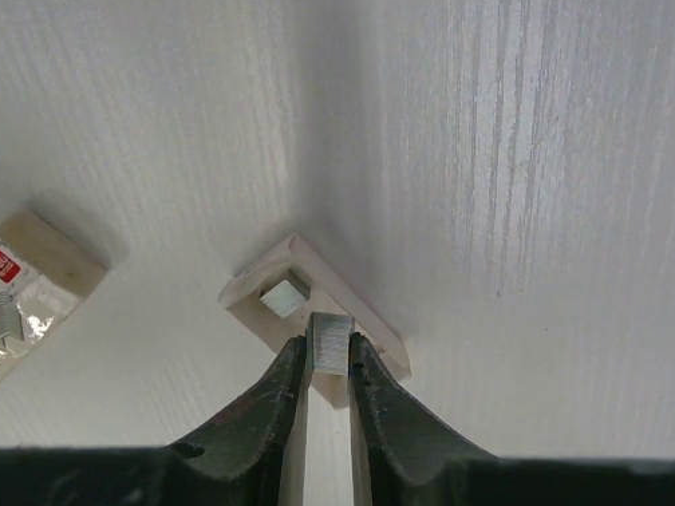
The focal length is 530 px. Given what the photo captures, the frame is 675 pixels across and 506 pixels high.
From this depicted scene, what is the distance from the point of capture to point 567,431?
18.8 centimetres

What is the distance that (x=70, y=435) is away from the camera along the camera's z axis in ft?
0.677

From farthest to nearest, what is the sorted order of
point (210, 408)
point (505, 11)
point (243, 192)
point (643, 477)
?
point (210, 408)
point (243, 192)
point (505, 11)
point (643, 477)

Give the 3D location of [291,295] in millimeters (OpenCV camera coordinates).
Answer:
(-14, 13, 158)

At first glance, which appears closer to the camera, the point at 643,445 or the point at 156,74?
the point at 156,74

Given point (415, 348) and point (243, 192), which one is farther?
point (415, 348)

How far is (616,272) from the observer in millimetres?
155

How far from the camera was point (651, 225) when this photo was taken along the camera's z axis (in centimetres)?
14.7

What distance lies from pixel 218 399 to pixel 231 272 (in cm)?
5.6

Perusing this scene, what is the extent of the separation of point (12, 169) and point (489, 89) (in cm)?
13.5

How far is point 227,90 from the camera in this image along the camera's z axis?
0.138 metres

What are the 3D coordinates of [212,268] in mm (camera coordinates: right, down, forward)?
(-39, 5, 164)

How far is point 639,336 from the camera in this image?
16.6 cm

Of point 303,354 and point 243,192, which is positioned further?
point 243,192

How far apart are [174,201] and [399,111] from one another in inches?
2.72

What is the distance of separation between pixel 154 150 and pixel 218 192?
2.1cm

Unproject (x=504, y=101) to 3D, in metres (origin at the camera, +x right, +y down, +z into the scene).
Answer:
(0.042, -0.039, 0.134)

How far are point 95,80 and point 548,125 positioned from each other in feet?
0.388

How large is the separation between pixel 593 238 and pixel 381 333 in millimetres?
69

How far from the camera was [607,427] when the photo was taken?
0.608 feet

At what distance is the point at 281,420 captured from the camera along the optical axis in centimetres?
8.6

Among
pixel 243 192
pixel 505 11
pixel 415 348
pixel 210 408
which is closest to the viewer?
pixel 505 11

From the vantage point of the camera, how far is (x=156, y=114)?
0.466 feet
